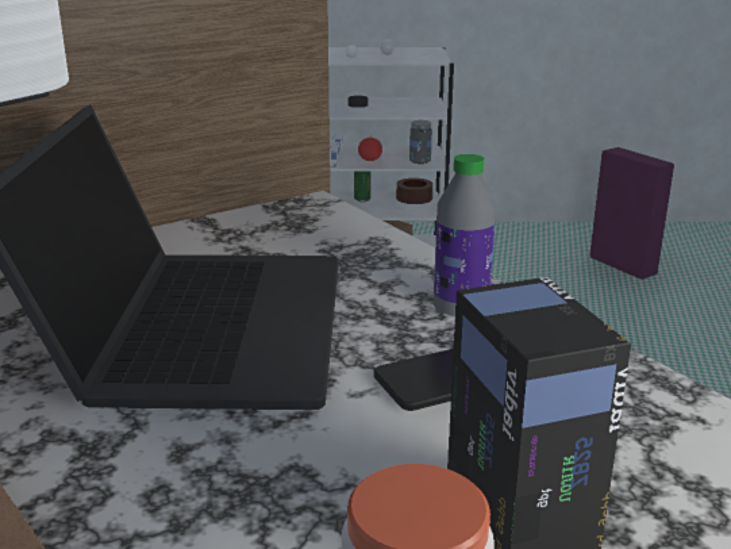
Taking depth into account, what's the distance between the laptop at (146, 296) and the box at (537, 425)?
Somewhere around 53.0 centimeters.
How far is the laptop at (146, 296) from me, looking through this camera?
Estimated at 90.8 centimeters.
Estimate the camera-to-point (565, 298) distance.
It's roughly 54.8 centimeters from the lens.
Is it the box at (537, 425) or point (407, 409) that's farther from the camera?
Point (407, 409) is the farther one.
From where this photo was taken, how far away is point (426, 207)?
Maybe 261.9 centimeters.
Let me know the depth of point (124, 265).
That's 89.2 centimeters.
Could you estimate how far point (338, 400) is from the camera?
Looks like 75.0 centimeters.
